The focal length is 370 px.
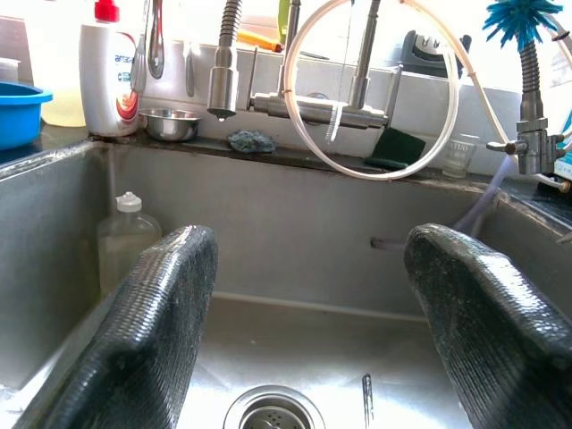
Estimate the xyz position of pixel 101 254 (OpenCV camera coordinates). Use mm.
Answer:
(-245, 50, 461)

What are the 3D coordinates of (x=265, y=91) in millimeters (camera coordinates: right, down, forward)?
(-33, -171, 487)

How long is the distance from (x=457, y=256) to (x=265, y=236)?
449mm

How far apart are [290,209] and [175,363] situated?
17.31 inches

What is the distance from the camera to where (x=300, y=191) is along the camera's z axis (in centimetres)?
49.5

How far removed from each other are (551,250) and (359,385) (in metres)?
0.264

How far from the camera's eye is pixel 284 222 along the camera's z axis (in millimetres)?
512

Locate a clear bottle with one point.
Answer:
[128,248]

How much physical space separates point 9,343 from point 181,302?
38.4 cm

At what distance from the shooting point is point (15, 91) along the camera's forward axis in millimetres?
412

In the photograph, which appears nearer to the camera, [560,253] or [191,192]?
[560,253]

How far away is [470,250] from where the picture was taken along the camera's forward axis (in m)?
0.076

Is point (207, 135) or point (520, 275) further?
point (207, 135)

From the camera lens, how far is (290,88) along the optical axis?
17.56 inches

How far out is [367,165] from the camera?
1.628 ft

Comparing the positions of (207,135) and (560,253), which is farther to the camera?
(207,135)

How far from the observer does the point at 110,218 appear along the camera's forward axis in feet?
1.530

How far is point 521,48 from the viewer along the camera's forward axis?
31.7 cm
